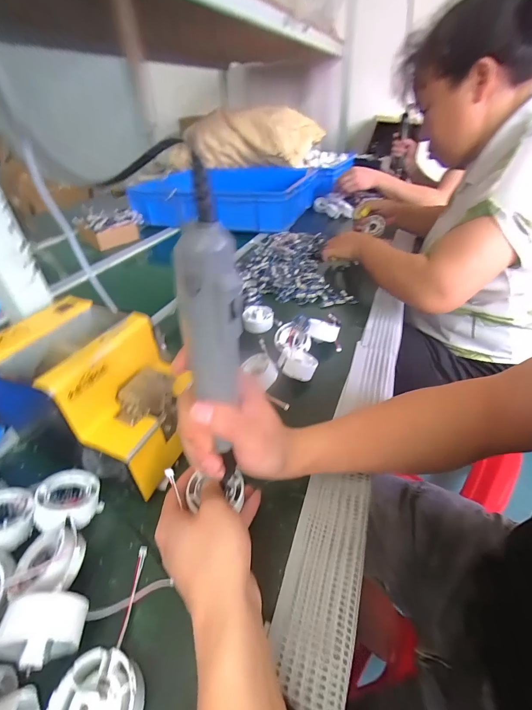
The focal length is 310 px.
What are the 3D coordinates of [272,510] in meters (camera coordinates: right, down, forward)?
(0.006, 0.155, 0.314)

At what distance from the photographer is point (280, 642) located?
23.4 centimetres

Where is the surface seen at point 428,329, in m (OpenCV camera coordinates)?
(0.349, -0.058, 0.667)

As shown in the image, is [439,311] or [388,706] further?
[439,311]

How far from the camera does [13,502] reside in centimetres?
30.7

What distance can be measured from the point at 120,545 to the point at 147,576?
0.043 m

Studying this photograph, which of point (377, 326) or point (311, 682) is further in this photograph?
point (377, 326)

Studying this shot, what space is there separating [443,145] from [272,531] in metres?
0.741

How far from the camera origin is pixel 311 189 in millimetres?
1089

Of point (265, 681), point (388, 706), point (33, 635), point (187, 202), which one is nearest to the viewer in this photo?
point (265, 681)

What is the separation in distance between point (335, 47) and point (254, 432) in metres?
2.002

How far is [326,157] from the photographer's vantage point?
1446 mm

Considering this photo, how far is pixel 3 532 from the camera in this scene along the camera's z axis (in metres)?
0.278

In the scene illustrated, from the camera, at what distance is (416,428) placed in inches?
11.66

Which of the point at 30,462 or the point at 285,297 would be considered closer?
the point at 30,462

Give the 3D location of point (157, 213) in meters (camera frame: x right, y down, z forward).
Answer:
(-0.380, -0.496, 1.054)

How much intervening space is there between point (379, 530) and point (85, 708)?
0.378 metres

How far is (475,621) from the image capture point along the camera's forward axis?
0.335 meters

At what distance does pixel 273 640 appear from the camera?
0.235 metres

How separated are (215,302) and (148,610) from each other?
0.258 metres

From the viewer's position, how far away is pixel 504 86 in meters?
0.503

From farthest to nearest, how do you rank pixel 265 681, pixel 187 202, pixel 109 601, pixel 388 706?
pixel 187 202, pixel 388 706, pixel 109 601, pixel 265 681

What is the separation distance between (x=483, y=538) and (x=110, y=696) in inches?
17.25
